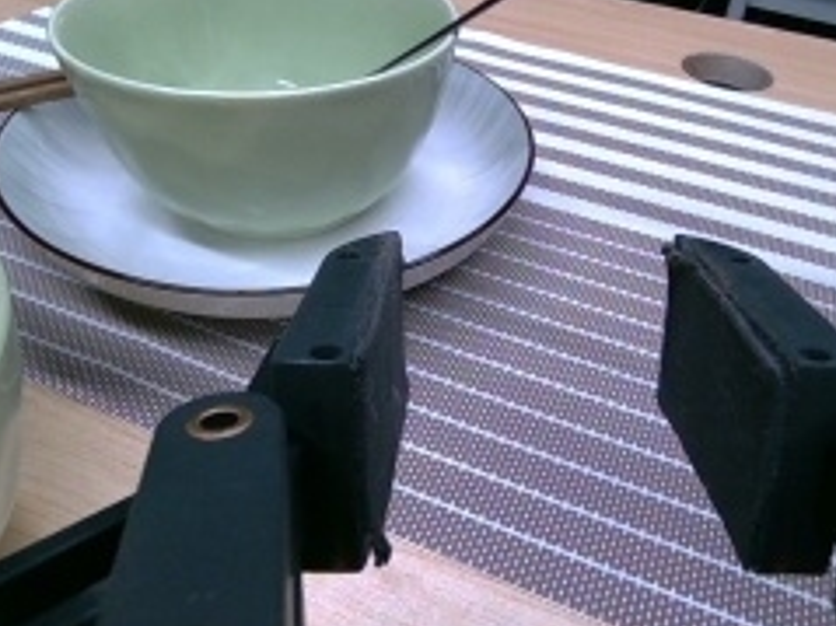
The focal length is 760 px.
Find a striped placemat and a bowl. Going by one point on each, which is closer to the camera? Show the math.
Striped placemat: at (550, 491), depth ≈ 19.4 cm
Bowl: at (225, 50), depth ≈ 28.4 cm
Depths: 19.4 < 28.4
Closer: striped placemat
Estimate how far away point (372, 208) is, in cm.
27.2
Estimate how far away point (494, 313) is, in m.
0.244
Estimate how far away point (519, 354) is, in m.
0.231
